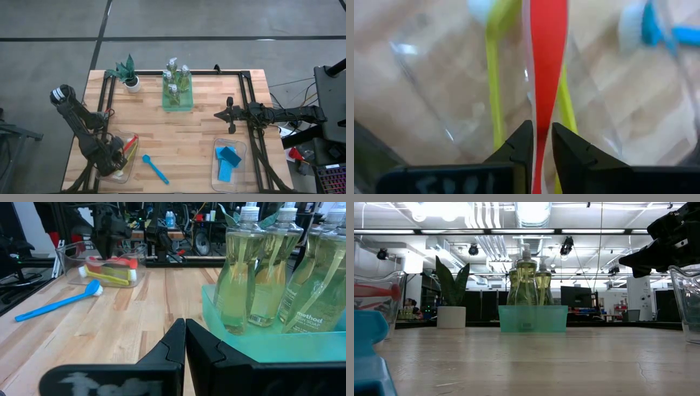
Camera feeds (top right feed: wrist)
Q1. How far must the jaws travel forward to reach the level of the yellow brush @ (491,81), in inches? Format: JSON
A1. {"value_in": 2.4}

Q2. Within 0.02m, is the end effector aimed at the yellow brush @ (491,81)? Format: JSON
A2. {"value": false}

